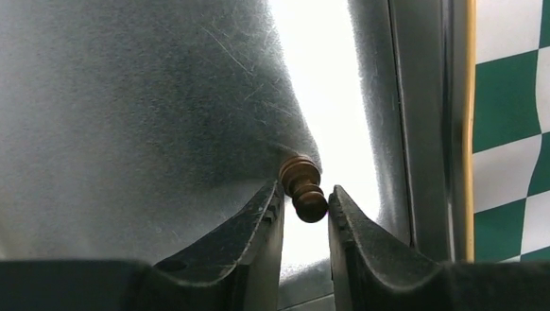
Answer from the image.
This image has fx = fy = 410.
Does the camera see the surface at [163, 77] from a shorter distance than the surface at [360, 245]? Answer yes or no.
no
Check whether the distance from the camera to the surface at [351, 158] exceeds 8.5 cm. Answer yes or no.
yes
At what distance from the camera does the surface at [478, 193] appear?
That's 18.0 cm.
Let me check the distance from the surface at [262, 203] to the surface at [351, 158].
Looks like 5.5 cm.
What's the camera's distance to the surface at [262, 203]?
12.0 cm.
The surface at [30, 99] closer than the surface at [413, 144]? Answer yes or no.
yes
What's the spatial distance between the surface at [163, 77] and the surface at [413, 144]?
9.9 cm or so.
